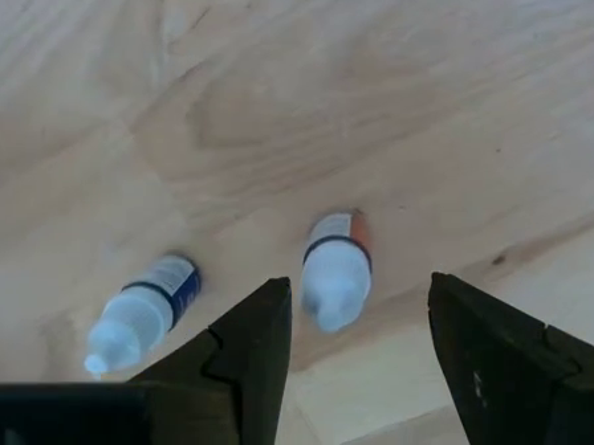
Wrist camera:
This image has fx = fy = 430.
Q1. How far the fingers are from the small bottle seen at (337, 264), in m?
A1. 0.009

